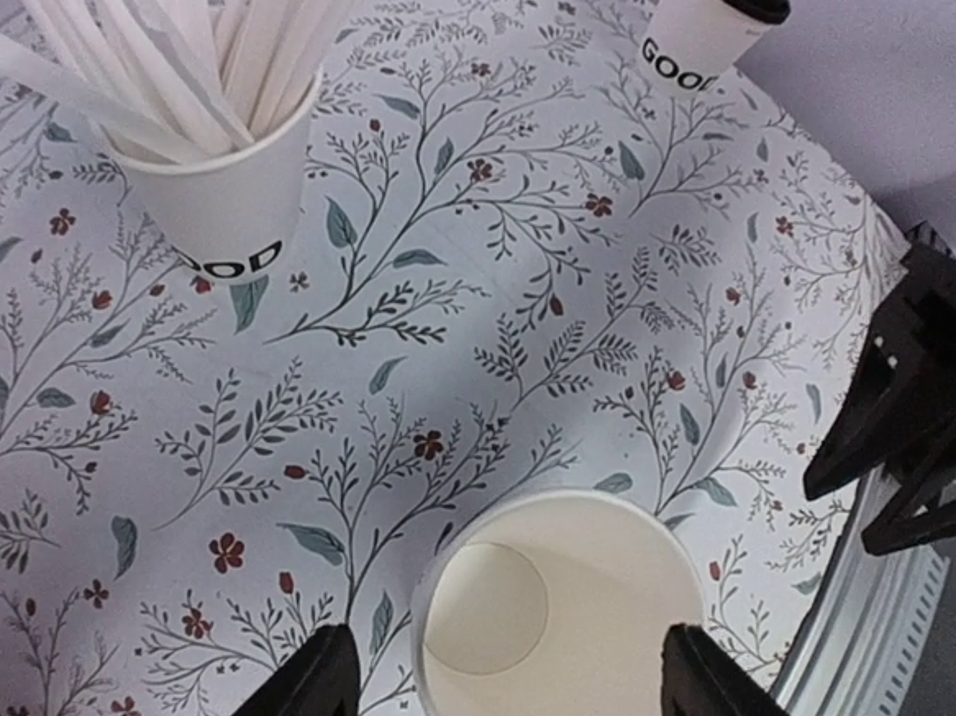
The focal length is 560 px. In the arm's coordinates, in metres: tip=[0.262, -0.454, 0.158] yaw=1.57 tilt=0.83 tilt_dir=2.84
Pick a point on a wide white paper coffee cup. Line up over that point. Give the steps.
Wide white paper coffee cup: pixel (227, 208)
Going straight down, the gripper lands at: (406, 598)
Gap right in the image ≈ -0.085 m
Gap up in the image ≈ 0.135 m
Image right, in the arm's axes = (cos(yaw), sin(yaw)) = (cos(1.57), sin(1.57)) = (0.001, 1.000)
Image up, in the arm's axes = (-sin(yaw), cos(yaw)) = (-1.000, 0.001)
Move = gap right × image right + gap up × image up = -0.085 × (0.001, 1.000) + 0.135 × (-1.000, 0.001) = (-0.135, -0.085) m
Target = tip + move = (0.262, -0.454) + (-0.135, -0.085) = (0.127, -0.539) m
Length of the move = √((-0.135)² + (-0.085)²) = 0.160 m
Lined up already (within 0.02 m)? 0.160 ≥ 0.02, so no
